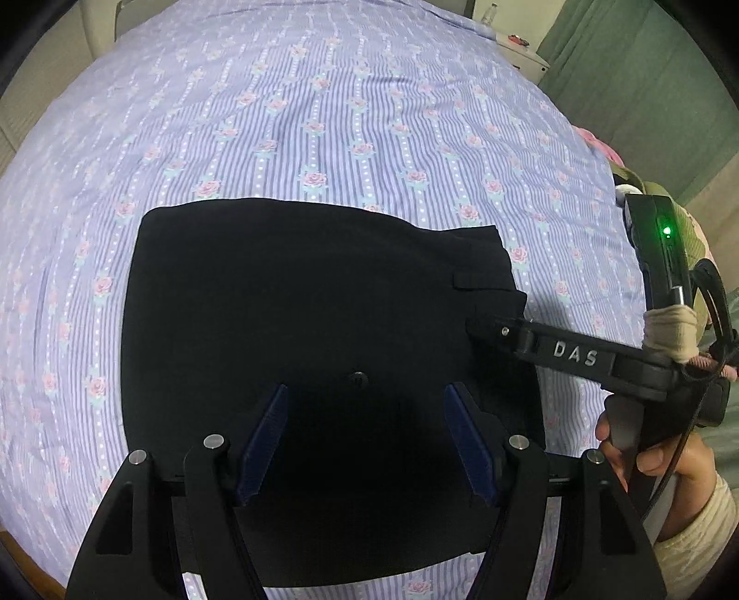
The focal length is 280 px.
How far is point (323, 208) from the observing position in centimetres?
18.3

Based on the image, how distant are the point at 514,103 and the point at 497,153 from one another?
20.7 cm

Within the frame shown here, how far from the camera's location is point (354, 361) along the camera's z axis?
0.522ft

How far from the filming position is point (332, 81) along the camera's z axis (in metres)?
0.282

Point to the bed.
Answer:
(323,116)

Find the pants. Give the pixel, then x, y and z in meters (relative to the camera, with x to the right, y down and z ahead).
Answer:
(300, 323), at (-0.037, 0.005, 0.157)

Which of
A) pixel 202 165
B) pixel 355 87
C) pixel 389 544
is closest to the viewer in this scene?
pixel 389 544

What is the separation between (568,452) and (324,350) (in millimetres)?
258

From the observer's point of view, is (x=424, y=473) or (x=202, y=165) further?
(x=202, y=165)

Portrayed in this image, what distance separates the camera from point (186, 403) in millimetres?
133

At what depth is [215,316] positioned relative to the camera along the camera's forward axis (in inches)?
5.79

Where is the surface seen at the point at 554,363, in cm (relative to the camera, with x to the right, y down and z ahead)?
(8.9, 2.3, 11.3)

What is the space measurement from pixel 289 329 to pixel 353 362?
40mm

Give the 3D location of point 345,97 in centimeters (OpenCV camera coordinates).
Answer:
(-2.6, -26.8, 27.6)

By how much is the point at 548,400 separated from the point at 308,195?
285mm

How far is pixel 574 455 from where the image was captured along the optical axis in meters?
0.206

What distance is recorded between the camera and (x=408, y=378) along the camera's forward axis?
0.163 metres

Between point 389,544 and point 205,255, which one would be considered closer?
point 389,544

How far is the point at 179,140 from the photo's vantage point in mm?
224
